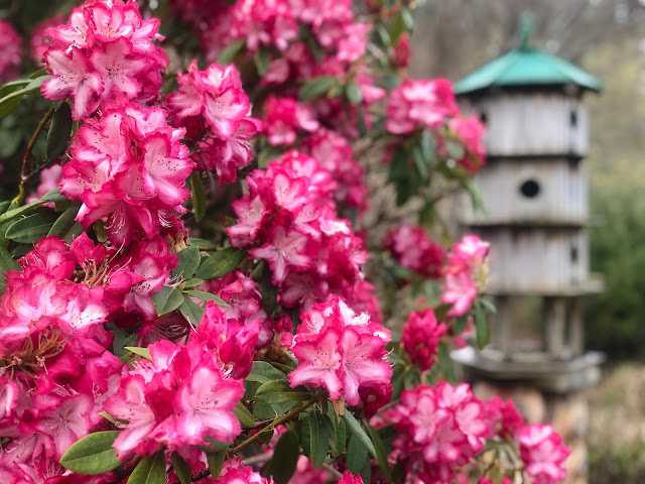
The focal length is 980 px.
How far from the birdhouse base near <531, 369> is the wooden birdhouse near <534, 209> (metres)?
Answer:
~0.47 metres
what depth is the wooden birdhouse near <534, 209> at
[metres]
Answer:
The wooden birdhouse near <534, 209> sits about 2.88 metres away.
How far off is the spot at pixel <78, 394> from the spot at pixel <63, 118> (metres)?
Answer:
Best guess: 0.46 metres.
How far is the spot at pixel <171, 390> located from the spot at pixel <577, 196> (metres)?
Answer:
Around 1.84 metres.
Would you say the spot at pixel <78, 394> lies more than 1 metre from where the camera is? Yes or no?
Answer:
yes
Depth-wise, which is further back, the spot at pixel <63, 118> or the birdhouse base near <531, 369>?
Answer:
The birdhouse base near <531, 369> is more distant.
I want to know how far the spot at pixel <171, 390> is from the camera. [metres]
Answer:
I'd say 1.41 metres.
Estimate the camera's range to the spot at pixel <577, 196>. [metres]
Answer:
Around 2.93 metres.
